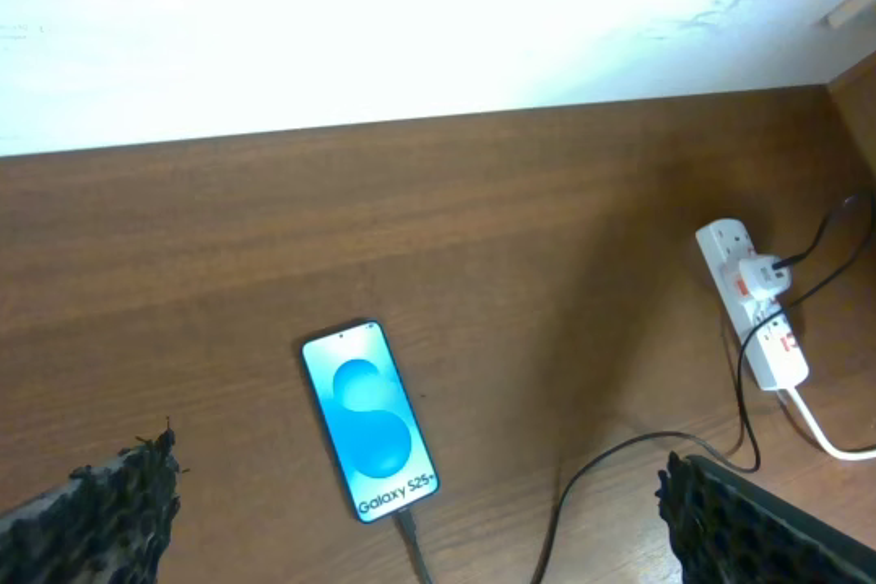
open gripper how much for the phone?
Roughly 0.073 m.
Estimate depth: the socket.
Roughly 0.600 m.
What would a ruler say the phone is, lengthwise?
Roughly 0.157 m.
